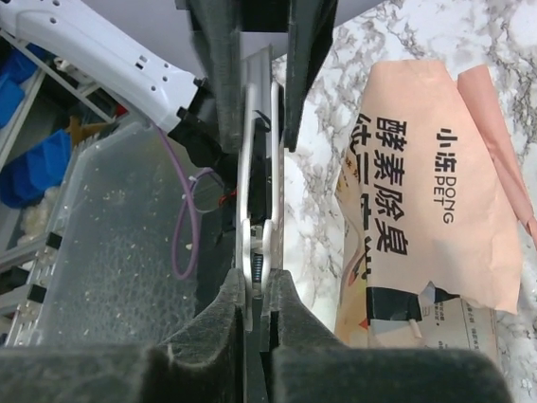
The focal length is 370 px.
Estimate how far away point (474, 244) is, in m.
0.24
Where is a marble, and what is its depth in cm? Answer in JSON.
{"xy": [510, 35], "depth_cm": 43.9}
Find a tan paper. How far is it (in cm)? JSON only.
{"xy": [424, 203], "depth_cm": 24.5}
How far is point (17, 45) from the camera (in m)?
2.05
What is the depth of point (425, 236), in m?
0.24
